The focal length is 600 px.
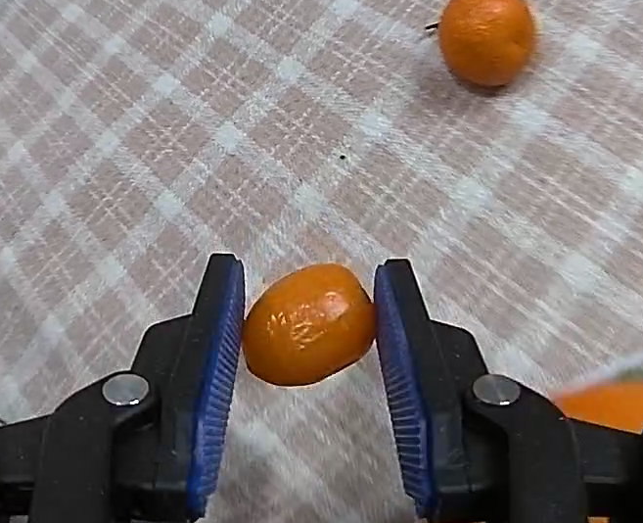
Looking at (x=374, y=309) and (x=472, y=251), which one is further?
(x=472, y=251)

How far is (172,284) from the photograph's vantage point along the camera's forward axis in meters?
0.241

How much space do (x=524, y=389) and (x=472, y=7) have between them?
0.503 feet

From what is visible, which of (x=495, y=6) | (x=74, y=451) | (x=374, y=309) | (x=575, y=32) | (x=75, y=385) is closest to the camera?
(x=74, y=451)

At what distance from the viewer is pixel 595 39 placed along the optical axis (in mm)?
210

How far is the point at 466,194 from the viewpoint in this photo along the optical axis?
21.4 cm

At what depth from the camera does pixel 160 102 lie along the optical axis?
26.5cm

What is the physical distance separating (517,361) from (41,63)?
286 mm

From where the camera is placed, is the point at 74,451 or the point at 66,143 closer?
the point at 74,451

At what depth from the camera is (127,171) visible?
260 mm

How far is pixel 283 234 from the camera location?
0.231 m

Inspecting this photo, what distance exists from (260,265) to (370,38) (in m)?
0.104

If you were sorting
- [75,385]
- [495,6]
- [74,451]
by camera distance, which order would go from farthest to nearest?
[75,385] → [495,6] → [74,451]

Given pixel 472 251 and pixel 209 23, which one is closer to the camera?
pixel 472 251

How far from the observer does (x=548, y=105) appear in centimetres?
21.0

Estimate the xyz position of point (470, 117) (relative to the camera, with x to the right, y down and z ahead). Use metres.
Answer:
(0.057, -0.053, 0.219)

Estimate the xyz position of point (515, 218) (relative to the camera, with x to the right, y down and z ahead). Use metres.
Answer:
(0.069, -0.013, 0.206)

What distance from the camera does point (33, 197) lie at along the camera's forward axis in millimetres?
273

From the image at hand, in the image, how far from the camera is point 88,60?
0.950 ft

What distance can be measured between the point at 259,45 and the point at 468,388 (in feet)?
0.690

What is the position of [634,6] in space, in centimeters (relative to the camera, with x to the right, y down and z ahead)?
(13.1, -9.7, 20.7)

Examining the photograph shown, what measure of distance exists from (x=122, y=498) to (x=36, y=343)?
20.8 centimetres

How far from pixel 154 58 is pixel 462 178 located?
16.1cm
